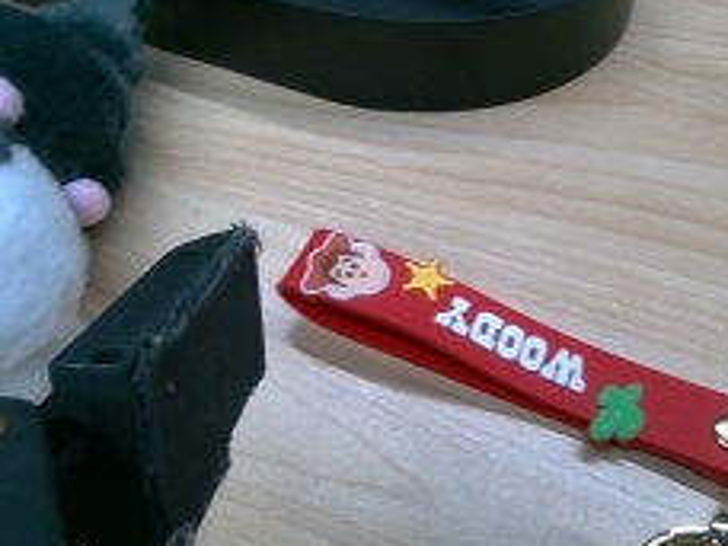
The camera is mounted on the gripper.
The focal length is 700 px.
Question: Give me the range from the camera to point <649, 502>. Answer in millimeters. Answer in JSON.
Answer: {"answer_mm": 126}

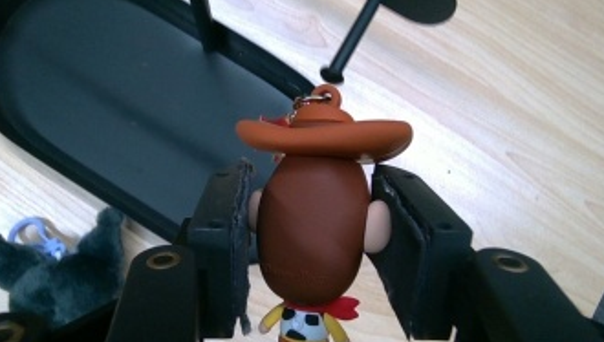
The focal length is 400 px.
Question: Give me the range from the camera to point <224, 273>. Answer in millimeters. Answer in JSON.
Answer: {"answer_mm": 75}

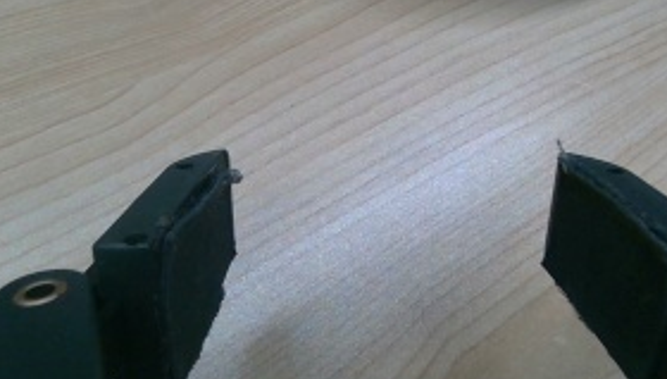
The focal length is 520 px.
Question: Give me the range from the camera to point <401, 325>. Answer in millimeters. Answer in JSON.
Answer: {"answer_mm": 121}

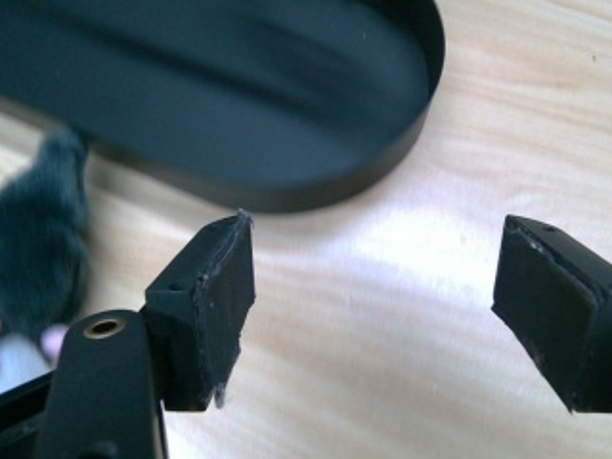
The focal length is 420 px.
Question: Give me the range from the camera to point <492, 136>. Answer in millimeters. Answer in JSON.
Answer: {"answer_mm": 195}

